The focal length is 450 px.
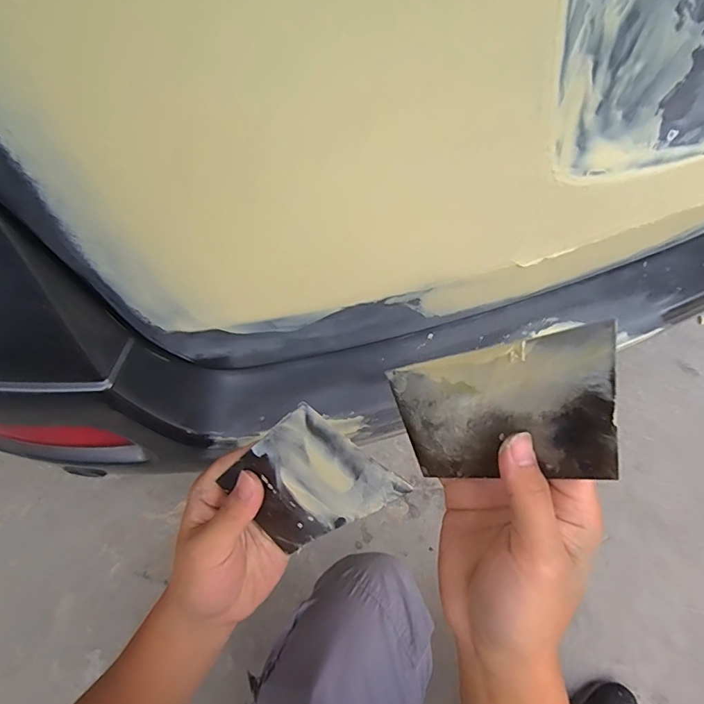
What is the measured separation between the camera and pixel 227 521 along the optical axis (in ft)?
0.869

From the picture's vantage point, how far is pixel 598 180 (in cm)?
32.3

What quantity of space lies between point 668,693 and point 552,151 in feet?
3.007

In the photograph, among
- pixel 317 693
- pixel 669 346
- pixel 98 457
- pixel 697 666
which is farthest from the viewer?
pixel 669 346

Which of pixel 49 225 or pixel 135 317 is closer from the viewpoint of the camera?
pixel 49 225

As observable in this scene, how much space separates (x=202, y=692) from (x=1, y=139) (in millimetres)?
860

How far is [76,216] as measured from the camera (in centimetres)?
23.4

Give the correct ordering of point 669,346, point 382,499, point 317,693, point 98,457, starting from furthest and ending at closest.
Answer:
point 669,346, point 317,693, point 98,457, point 382,499

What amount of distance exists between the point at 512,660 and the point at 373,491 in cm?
10.7

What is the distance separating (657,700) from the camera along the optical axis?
0.739 meters

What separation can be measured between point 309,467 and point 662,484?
3.213 feet

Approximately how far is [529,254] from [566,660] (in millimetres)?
778

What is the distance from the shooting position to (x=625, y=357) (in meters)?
1.114

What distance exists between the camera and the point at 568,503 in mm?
233

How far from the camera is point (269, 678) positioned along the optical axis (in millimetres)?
523

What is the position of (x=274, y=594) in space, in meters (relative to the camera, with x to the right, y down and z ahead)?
(-0.143, 0.446, 0.814)

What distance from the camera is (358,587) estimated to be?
1.971 ft

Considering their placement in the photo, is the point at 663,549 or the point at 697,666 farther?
the point at 663,549

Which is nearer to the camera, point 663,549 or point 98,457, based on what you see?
point 98,457

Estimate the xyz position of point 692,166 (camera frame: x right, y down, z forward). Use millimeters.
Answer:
(253, -138, 350)

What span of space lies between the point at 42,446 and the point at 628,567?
0.986m

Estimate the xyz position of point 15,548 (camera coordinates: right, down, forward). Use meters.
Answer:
(-0.644, 0.376, 0.834)

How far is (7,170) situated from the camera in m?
0.208
